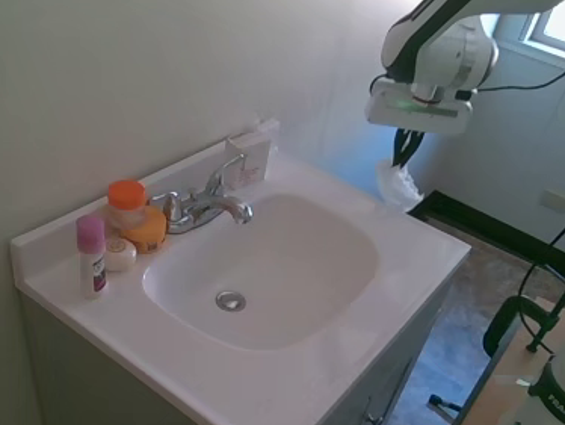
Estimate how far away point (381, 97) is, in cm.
110.2
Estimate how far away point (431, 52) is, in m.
0.923
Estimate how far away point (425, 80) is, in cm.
96.0
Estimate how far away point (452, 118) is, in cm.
113.1
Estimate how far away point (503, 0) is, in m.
0.768
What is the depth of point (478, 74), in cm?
95.1
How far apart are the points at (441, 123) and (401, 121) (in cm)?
7.8
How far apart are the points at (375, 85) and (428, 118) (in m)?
0.122
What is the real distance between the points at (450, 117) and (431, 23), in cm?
30.8
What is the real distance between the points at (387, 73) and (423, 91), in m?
0.137
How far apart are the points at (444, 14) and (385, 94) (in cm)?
27.6
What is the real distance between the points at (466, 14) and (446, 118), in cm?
33.1
